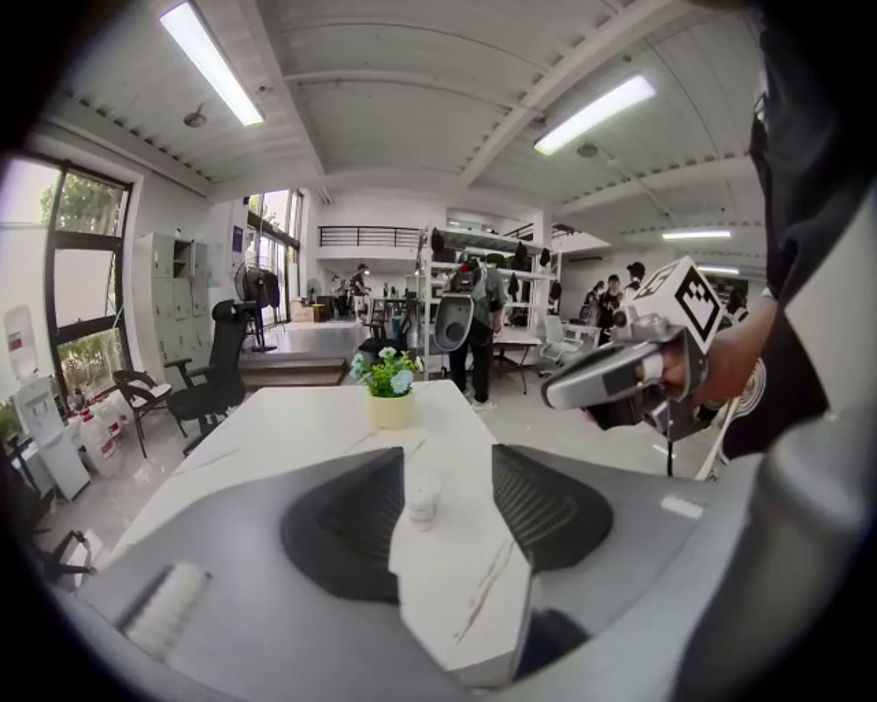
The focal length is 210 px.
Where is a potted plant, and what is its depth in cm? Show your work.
Pixel: (385, 385)
Edge pixels: (377, 426), (390, 347)
Size in the image = √((390 - 377)² + (426 - 347)²) = 80 px
Physical size ≈ 19.4 cm
Depth = focal length · physical size / size in the image = 210 · 19.4 / 80 = 50.9 cm
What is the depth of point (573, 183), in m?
2.170
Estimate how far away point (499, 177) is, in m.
2.413
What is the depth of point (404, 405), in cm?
46.3
